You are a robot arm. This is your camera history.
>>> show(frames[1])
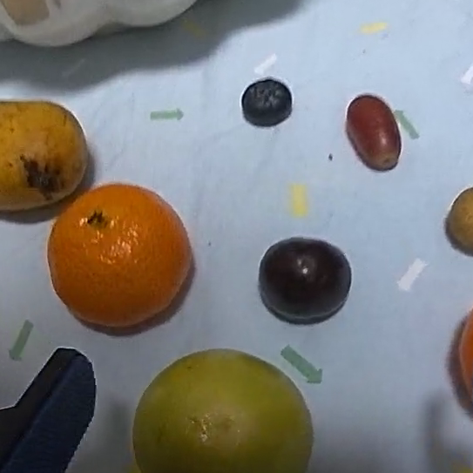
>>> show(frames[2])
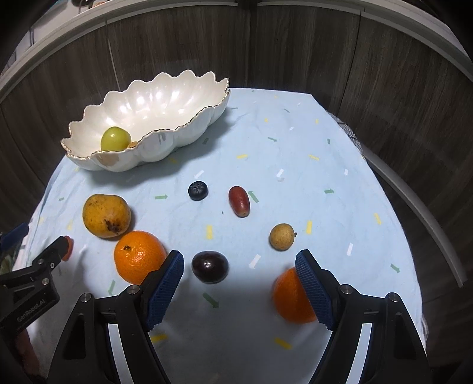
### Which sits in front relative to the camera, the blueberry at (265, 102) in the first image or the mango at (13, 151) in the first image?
The mango.

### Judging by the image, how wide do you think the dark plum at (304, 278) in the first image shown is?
2.9 centimetres.

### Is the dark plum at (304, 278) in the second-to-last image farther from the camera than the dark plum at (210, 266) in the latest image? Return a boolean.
True

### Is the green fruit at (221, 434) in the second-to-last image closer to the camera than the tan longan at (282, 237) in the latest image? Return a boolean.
True

